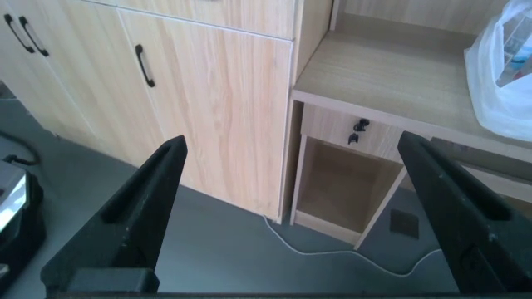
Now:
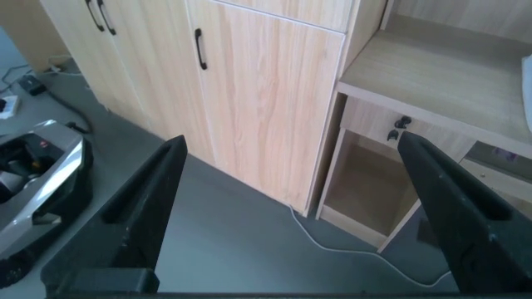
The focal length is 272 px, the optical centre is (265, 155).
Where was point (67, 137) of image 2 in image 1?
[6, 174]
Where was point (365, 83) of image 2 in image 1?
[319, 88]
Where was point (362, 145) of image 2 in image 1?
[327, 144]
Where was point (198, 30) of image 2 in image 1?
[138, 46]
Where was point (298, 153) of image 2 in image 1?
[263, 163]
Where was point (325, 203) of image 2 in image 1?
[297, 209]
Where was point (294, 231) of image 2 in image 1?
[270, 240]
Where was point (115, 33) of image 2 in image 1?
[47, 54]
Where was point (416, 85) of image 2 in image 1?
[369, 86]
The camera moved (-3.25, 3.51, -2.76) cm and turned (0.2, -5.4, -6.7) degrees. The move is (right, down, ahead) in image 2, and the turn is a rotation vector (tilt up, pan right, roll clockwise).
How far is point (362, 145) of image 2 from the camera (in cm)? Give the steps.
Same point in image 1: (327, 144)
Lens distortion: small
Corrected for the turn = (327, 144) rotated by (-0.2, 5.4, 6.7) degrees = (355, 154)
Disparity in y = 154 - 145 = 9 px, too small to triangulate
Depth ~ 107.1 cm
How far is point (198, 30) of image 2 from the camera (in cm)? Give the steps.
Same point in image 1: (138, 46)
Lens distortion: small
Corrected for the turn = (138, 46) rotated by (-0.2, 5.4, 6.7) degrees = (181, 39)
Disparity in x = 181 - 198 = -17 px
Pixels from centre = 181 - 265 = -84 px
Depth = (focal length * move right - pixels from centre * move ahead) / disparity = (272 * (-3.25) - (-84) * (-2.76)) / (-17) = (-884 - 231.84) / (-17) = -1115.84 / (-17) = 65.6 cm
